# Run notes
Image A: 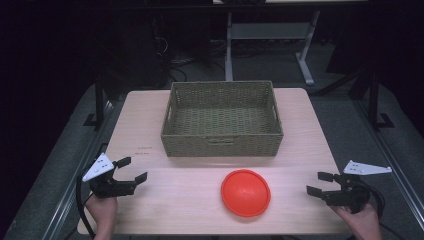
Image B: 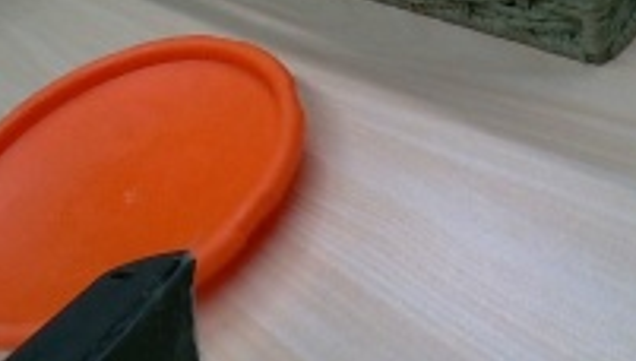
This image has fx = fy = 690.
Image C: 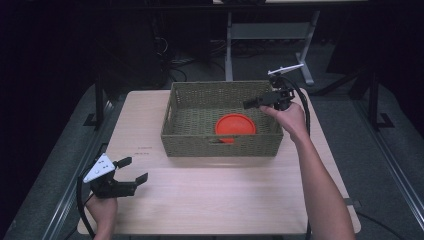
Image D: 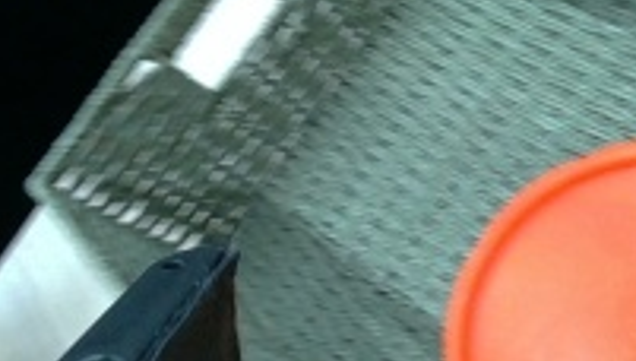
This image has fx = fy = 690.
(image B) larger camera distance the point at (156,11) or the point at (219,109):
The point at (156,11).
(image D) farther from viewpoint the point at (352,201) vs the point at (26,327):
The point at (26,327).
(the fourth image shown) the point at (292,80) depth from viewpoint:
39.3 cm.
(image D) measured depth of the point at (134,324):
7.7 cm.
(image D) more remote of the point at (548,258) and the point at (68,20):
The point at (68,20).
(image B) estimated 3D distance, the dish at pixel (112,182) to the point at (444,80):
13.3 cm.
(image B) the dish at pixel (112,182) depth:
27.6 cm.
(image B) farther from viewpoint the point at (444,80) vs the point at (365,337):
The point at (444,80).
